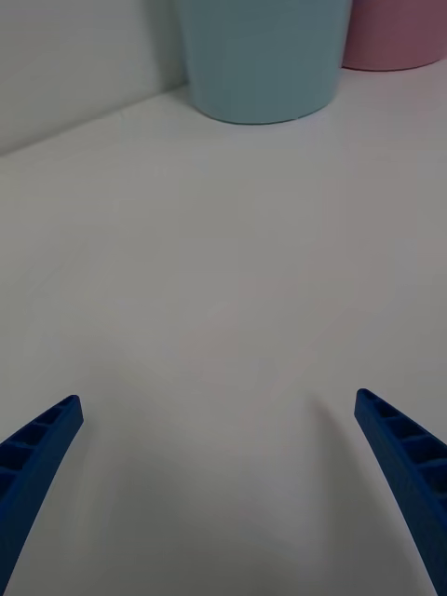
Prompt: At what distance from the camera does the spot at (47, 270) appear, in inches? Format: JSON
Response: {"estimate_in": 9}

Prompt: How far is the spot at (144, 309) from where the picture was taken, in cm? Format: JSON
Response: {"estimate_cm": 20}

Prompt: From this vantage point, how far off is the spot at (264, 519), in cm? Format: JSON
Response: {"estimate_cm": 12}

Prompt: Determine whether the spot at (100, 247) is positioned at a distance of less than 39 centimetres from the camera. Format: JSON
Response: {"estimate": true}

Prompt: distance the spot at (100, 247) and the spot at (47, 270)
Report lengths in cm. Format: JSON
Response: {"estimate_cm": 4}

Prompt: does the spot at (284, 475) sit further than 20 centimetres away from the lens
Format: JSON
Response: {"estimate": false}

